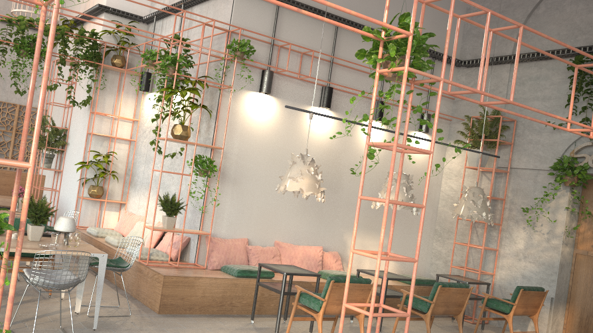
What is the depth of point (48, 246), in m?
6.15
